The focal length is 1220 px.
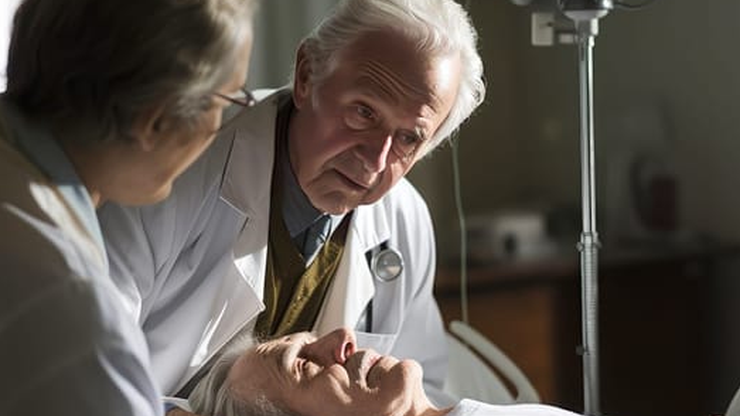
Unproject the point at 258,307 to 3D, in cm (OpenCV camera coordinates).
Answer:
(-18, 16, 201)

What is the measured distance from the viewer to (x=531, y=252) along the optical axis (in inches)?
139

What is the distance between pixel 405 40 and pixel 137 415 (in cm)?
92

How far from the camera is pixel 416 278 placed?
2.31m

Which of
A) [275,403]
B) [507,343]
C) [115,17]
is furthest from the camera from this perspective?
[507,343]

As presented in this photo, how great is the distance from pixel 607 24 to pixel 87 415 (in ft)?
8.95

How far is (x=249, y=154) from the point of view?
2024 millimetres

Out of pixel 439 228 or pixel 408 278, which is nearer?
pixel 408 278

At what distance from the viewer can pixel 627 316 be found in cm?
344

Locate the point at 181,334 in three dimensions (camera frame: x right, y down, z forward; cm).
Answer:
(-31, 21, 201)

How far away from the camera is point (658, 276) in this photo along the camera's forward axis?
3.40 m

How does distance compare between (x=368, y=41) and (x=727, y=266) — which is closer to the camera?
(x=368, y=41)

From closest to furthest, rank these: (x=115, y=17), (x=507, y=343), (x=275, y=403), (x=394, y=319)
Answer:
(x=115, y=17)
(x=275, y=403)
(x=394, y=319)
(x=507, y=343)

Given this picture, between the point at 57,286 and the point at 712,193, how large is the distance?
8.56ft

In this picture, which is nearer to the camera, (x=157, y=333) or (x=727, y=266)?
(x=157, y=333)

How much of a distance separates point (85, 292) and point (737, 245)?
2583mm

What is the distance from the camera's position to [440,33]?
6.30ft

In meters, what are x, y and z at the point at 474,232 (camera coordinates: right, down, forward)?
(0.31, 0.07, 3.59)

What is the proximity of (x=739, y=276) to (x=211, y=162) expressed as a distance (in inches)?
73.8

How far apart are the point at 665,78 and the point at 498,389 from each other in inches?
55.4

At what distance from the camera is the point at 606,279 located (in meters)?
3.39

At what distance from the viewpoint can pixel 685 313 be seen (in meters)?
3.43

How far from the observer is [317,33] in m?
1.97
